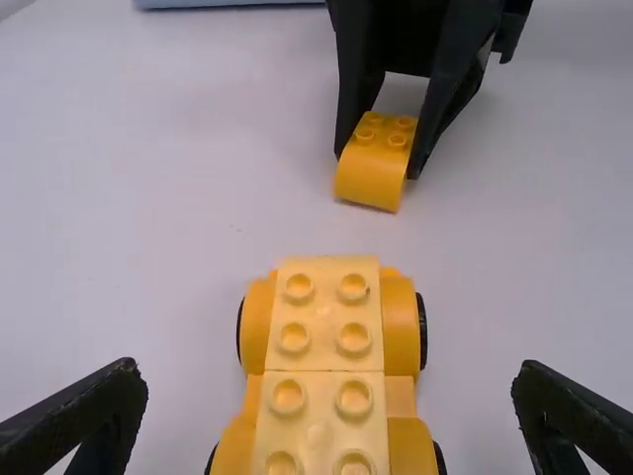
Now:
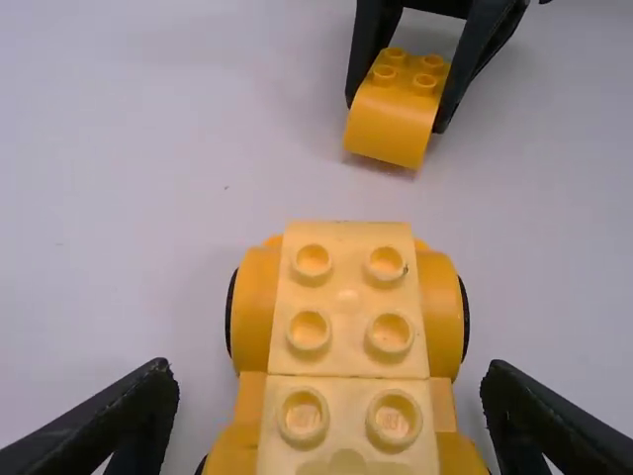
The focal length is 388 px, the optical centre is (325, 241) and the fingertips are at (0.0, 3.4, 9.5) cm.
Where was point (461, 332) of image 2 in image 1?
[417, 338]
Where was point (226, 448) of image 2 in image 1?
[234, 431]
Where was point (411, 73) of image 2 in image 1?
[387, 133]
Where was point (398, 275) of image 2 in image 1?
[362, 295]
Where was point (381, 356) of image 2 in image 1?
[346, 355]
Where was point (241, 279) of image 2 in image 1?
[248, 304]
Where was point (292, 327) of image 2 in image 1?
[282, 335]
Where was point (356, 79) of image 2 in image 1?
[342, 140]
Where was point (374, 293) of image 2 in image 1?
[344, 308]
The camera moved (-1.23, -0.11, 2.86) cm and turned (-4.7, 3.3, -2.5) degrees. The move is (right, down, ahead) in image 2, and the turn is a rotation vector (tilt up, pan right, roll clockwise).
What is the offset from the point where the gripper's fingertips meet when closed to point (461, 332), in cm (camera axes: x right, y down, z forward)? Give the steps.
Same point in image 1: (417, 338)
Lens distortion: small
Without the rotation = (417, 338) rotated by (4.7, -3.3, 2.5) degrees = (389, 307)
Shift in x = 389 - 461 = -72 px
Pixels from centre = 389 - 325 = 64 px
Depth = (focal length * move right - pixels from centre * move ahead) / shift = (388 * (-1.23) - 64 * 2.86) / (-72) = (-477.24 - 183.04) / (-72) = -660.28 / (-72) = 9.2 cm
Right of the camera = (x - centre x) * depth / focal length = (461 - 325) * 9.2 / 388 = 3.2 cm
Down from the camera = (y - centre y) * depth / focal length = (332 - 241) * 9.2 / 388 = 2.2 cm
From the fingertips = (right, down, depth) - fingertips = (3.2, 2.2, 9.2) - (0.0, 3.4, 9.5) = (3.2, -1.2, -0.3) cm
If I closed now, would that point be between the fingertips? maybe
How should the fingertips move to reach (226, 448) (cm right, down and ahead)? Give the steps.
Same point in image 1: (234, 431)
Lens distortion: small
Without the rotation = (234, 431) rotated by (4.7, -3.3, 2.5) degrees = (206, 391)
Shift in y = 391 - 448 = -57 px
Pixels from centre = 391 - 241 = 150 px
Depth = (focal length * move down - pixels from centre * move ahead) / shift = (388 * (-0.11) - 150 * 2.86) / (-57) = (-42.68 - 429) / (-57) = -471.68 / (-57) = 8.3 cm
Right of the camera = (x - centre x) * depth / focal length = (226 - 325) * 8.3 / 388 = -2.1 cm
Down from the camera = (y - centre y) * depth / focal length = (448 - 241) * 8.3 / 388 = 4.4 cm
From the fingertips = (right, down, depth) - fingertips = (-2.1, 4.4, 8.3) - (0.0, 3.4, 9.5) = (-2.1, 1.0, -1.2) cm
If I closed now, would that point be between the fingertips? maybe
